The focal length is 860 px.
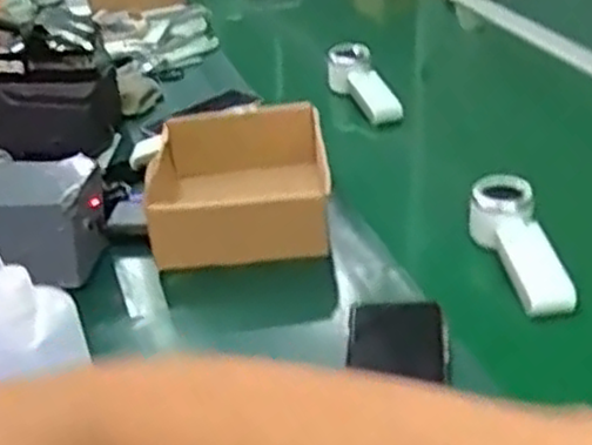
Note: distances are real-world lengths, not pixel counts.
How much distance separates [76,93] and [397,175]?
845 millimetres

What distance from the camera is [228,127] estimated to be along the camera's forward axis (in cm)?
96.0

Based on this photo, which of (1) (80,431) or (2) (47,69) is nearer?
(1) (80,431)

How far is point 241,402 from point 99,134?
769mm

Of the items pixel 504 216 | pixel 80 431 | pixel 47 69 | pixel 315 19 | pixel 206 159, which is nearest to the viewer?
pixel 80 431

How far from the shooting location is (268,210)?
0.798 m

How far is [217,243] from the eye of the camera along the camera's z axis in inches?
32.24

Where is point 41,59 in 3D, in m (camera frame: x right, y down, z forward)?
(-0.336, -0.215, 1.140)

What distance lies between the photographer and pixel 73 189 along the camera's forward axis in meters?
0.787

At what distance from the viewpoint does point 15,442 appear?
0.993 feet

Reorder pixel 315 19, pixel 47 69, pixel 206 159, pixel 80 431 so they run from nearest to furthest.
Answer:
pixel 80 431
pixel 206 159
pixel 47 69
pixel 315 19

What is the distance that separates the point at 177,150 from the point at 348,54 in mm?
283

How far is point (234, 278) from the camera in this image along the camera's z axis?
0.813 meters

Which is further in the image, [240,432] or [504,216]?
[504,216]

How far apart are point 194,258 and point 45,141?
335 mm

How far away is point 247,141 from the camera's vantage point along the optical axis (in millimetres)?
961

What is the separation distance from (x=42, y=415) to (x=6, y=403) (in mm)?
14

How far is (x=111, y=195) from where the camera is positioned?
0.903 m

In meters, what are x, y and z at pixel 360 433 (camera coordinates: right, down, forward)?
(0.026, 0.087, 0.346)

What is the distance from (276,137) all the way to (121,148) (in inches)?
8.33

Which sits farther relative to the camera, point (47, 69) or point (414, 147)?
point (414, 147)

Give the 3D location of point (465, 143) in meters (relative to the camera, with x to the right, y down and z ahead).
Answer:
(0.344, -0.158, 1.762)

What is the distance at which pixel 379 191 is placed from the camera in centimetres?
177.2
